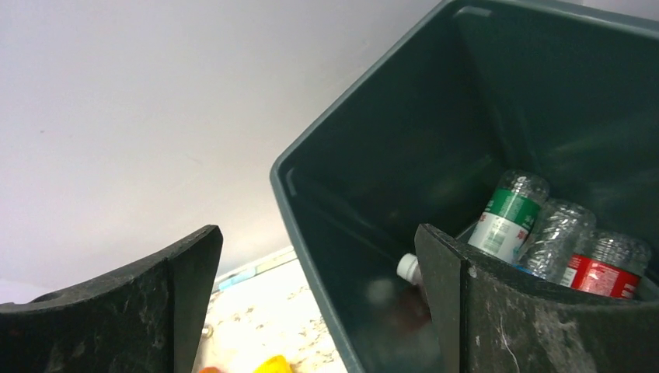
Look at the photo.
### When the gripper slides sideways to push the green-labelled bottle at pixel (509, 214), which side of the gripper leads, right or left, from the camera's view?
right

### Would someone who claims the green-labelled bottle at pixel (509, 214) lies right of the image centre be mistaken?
no

